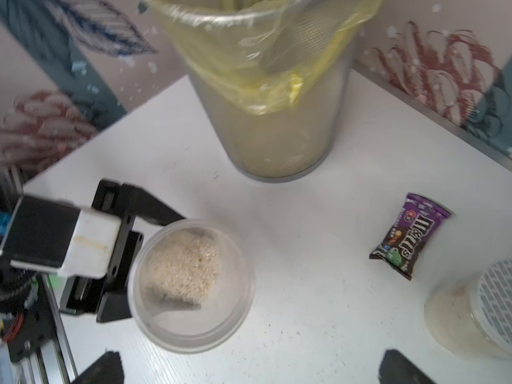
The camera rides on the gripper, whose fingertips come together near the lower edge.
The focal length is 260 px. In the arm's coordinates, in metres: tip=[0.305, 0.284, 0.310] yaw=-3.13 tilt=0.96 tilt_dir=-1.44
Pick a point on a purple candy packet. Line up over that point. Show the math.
Purple candy packet: pixel (422, 216)
Going straight down, the gripper lands at: (290, 365)
Error right in the picture ≈ 0.205 m
Error up in the picture ≈ 0.182 m
Picture right, in the arm's axes = (cos(yaw), sin(yaw)) = (cos(-3.13), sin(-3.13)) = (-1.000, -0.012)
Picture up, in the arm's axes = (-sin(yaw), cos(yaw)) = (0.012, -1.000)
Move = error right × picture right + error up × picture up = 0.205 × (-1.000, -0.012) + 0.182 × (0.012, -1.000) = (-0.203, -0.184) m
Target = tip + move = (0.305, 0.284) + (-0.203, -0.184) = (0.102, 0.100) m
Distance to move = √((-0.203)² + (-0.184)²) = 0.274 m
Lined up before moving (within 0.02 m)? 0.274 ≥ 0.02, so no
